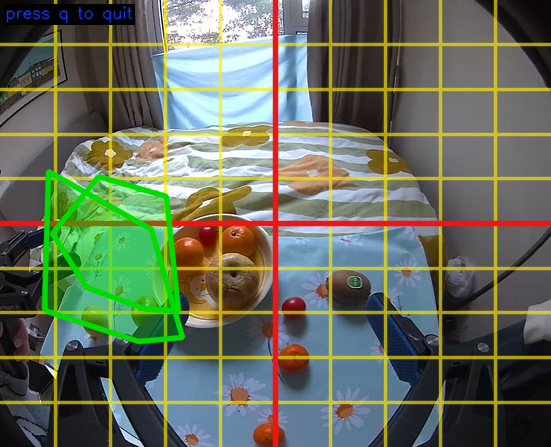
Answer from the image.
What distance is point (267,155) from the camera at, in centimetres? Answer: ~89.8cm
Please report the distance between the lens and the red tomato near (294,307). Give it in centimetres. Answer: ~26.6cm
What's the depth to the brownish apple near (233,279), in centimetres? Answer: ~25.1cm
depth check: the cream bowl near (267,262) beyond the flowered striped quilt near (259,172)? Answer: No
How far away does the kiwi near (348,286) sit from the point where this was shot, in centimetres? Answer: ~26.9cm
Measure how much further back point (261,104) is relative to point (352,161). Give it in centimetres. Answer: ~43.4cm
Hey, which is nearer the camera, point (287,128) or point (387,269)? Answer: Point (387,269)
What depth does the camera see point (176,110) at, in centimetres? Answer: ~128.9cm
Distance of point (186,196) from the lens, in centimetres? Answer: ~75.8cm
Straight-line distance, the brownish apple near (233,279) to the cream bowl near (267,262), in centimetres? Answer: ~7.9cm
